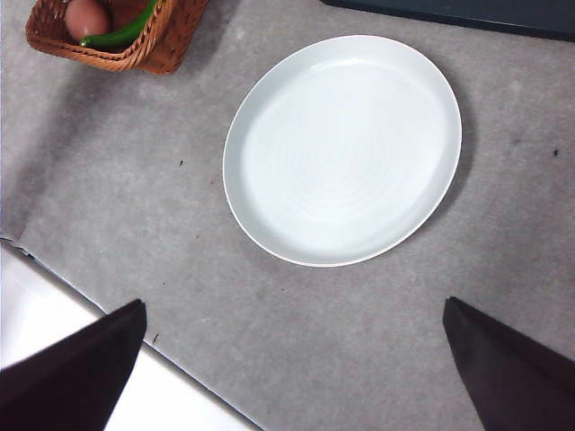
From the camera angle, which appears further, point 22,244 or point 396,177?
point 22,244

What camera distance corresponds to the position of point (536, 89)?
277 millimetres

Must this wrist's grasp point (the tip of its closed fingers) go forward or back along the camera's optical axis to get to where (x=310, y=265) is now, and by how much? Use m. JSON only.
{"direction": "forward", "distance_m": 0.165}

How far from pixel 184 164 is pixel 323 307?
19.1 cm

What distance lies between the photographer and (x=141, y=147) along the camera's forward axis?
41.0cm

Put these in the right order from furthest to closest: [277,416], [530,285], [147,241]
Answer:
[147,241], [277,416], [530,285]

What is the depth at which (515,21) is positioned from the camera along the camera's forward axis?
0.289m

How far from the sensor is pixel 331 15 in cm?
36.1

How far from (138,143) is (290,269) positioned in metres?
0.218

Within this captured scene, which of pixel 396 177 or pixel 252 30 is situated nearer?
pixel 396 177

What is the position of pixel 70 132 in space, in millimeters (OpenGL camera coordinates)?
(-253, 93, -459)

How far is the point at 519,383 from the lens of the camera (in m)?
0.087

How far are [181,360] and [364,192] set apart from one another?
199 millimetres

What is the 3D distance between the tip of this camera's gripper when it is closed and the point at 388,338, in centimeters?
17.1

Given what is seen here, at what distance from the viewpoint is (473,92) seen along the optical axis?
0.294 metres

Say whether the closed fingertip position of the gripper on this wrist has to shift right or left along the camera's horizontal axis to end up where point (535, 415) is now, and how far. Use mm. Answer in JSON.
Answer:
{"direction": "right", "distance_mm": 48}

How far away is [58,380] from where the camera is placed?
0.085 metres

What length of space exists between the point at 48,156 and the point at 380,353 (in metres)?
0.419

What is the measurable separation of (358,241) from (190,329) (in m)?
0.158

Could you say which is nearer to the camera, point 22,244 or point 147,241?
point 147,241

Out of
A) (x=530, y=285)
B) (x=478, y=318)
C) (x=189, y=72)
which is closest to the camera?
(x=478, y=318)

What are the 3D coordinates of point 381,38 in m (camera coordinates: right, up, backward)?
(0.067, 0.136, -0.312)

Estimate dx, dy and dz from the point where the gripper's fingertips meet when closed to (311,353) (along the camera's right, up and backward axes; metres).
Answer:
(0.011, -0.070, -0.167)

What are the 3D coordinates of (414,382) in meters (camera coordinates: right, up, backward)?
(0.077, -0.108, -0.260)

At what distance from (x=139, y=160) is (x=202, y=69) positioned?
0.110m

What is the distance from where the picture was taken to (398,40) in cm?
32.9

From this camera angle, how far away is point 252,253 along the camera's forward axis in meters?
0.330
